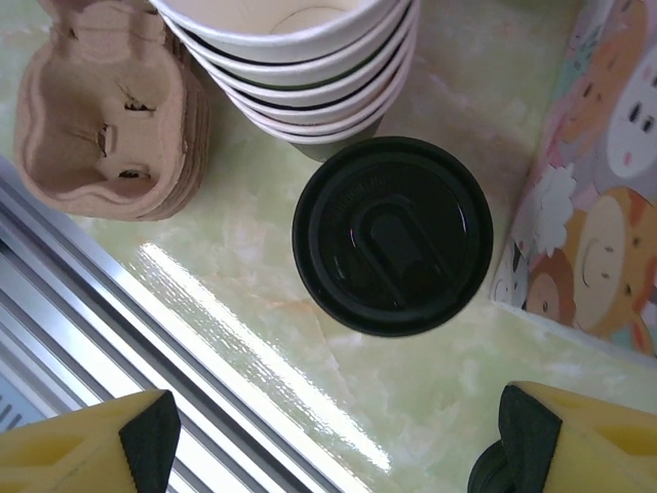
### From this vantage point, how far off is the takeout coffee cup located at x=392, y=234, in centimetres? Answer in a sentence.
The depth is 16.5 cm.

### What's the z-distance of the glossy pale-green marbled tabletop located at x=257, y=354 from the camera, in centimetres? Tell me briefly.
About 29.6 cm.

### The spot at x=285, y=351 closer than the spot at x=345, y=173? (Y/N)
N

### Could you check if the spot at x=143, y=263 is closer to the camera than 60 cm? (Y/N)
Y

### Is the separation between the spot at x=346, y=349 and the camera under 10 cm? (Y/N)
N

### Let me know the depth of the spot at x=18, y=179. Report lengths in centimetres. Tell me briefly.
Looks like 31.7 cm.

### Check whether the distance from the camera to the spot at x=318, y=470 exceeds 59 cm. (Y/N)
N

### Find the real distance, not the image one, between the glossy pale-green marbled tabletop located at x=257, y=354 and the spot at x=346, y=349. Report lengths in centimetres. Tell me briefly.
About 6.7 cm, straight-line.

